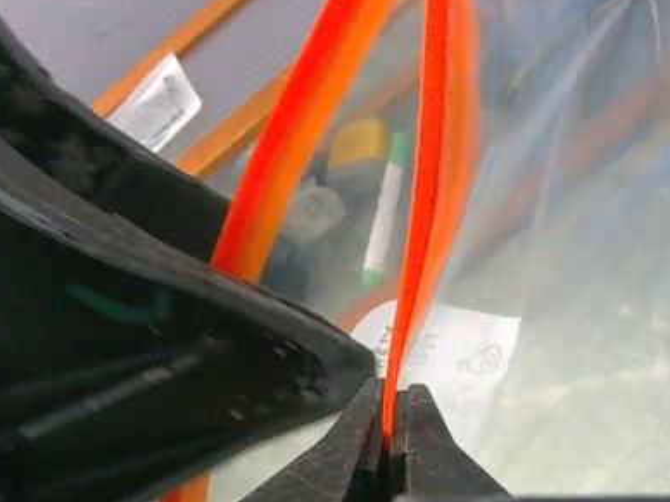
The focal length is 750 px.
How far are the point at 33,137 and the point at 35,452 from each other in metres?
0.08

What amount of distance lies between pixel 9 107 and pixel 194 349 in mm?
73

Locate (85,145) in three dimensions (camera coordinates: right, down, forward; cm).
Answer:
(-5.6, -2.3, 17.9)

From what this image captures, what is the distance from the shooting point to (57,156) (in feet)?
0.58

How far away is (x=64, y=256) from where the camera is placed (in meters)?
0.12

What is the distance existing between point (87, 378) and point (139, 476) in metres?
0.02

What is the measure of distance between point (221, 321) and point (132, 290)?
17 millimetres

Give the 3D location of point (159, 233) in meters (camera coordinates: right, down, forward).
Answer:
(-0.042, -0.004, 0.190)

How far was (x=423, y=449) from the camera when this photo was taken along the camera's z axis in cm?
10.2

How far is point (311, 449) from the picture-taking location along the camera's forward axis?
0.344 feet

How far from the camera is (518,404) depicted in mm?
405

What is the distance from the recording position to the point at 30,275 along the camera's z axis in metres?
0.12

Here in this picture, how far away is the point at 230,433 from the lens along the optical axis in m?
0.15

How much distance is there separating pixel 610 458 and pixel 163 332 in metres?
0.30

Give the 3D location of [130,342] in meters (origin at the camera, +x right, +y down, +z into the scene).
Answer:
(-0.035, 0.016, 0.134)

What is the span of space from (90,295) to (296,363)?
0.04 metres

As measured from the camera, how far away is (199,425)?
0.14 meters

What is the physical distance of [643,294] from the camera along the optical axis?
0.40m
